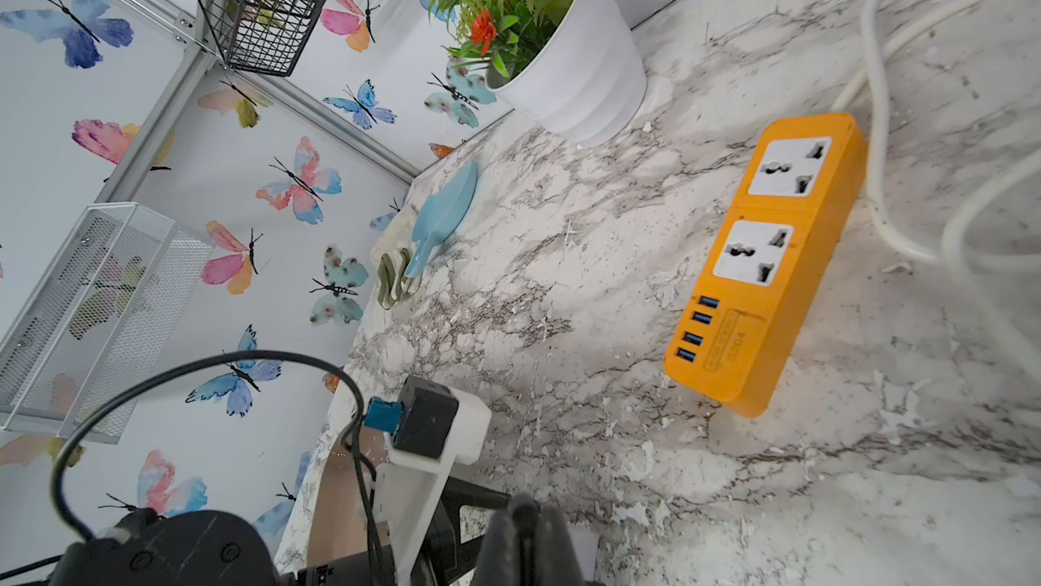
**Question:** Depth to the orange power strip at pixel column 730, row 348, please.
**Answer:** 8.8 inches

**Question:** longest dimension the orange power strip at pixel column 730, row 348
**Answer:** 6.1 inches

